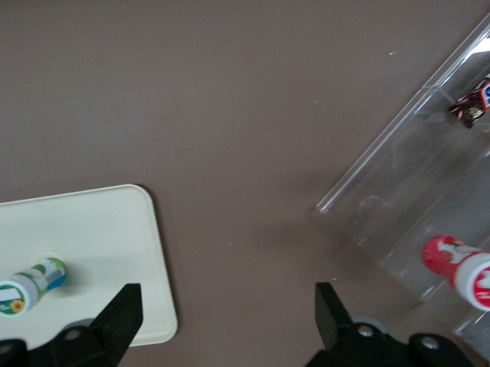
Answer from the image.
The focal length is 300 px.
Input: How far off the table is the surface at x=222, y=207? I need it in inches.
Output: About 0.0in
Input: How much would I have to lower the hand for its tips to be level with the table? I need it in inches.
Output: About 11.8in
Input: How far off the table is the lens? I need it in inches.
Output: About 17.5in
